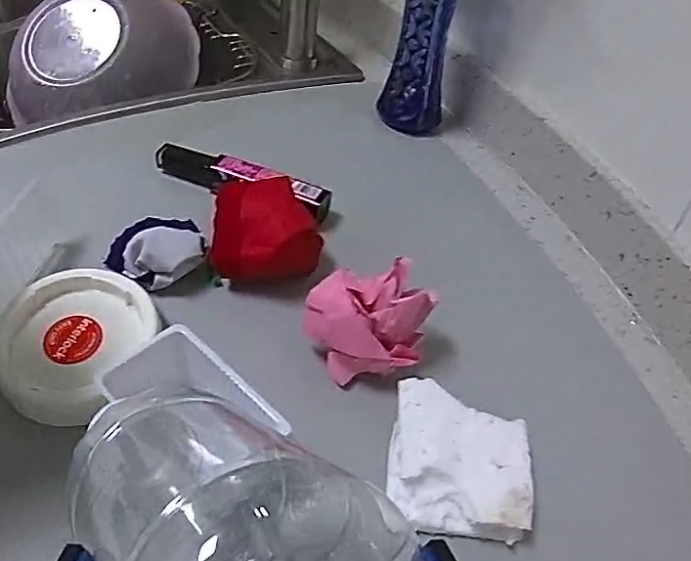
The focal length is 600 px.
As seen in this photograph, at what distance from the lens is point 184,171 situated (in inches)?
16.12

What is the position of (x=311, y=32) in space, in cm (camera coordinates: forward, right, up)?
(55.1, -2.5, 24.3)

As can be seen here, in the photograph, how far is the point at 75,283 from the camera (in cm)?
32.0

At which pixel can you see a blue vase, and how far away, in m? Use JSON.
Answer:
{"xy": [422, 27], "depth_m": 0.440}

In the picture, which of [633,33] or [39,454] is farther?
[633,33]

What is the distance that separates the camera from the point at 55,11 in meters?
0.501

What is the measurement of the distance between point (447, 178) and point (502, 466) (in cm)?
25.6

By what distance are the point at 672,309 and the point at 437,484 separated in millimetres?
215

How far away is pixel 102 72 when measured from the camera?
0.493m

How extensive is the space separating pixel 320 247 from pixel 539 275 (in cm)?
15.6

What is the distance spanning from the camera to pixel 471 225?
425 millimetres

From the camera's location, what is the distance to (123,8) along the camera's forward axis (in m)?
0.504

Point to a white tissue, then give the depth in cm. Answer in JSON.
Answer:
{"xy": [461, 457], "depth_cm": 26.8}

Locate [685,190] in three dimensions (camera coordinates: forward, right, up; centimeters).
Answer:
(34.2, 22.0, 6.8)

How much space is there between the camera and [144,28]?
0.514 meters

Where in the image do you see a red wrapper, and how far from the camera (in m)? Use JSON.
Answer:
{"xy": [261, 233], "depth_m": 0.325}

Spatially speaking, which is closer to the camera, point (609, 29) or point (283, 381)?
point (283, 381)

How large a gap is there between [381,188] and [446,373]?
0.165m

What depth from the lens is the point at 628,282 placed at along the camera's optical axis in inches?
15.35

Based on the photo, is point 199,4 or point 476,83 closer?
point 476,83
